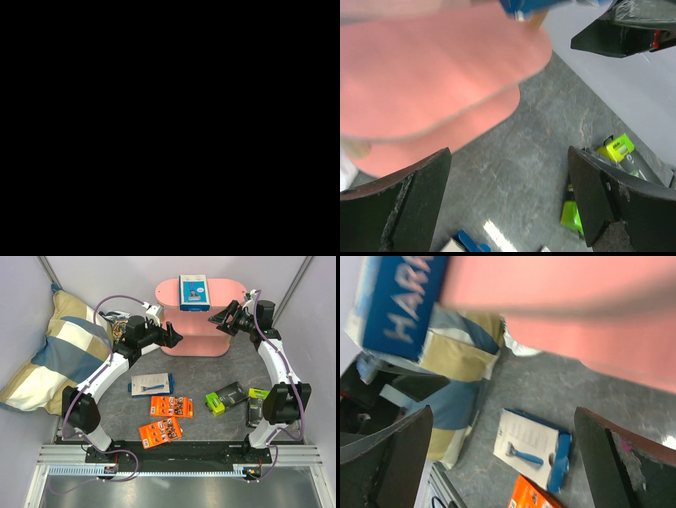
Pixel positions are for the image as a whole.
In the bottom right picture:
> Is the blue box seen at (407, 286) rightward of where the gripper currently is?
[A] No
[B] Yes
A
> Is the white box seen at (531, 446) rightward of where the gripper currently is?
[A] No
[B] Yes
B
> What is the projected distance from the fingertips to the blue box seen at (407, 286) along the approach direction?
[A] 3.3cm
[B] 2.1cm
A
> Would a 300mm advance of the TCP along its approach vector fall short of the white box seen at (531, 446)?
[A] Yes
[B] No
B
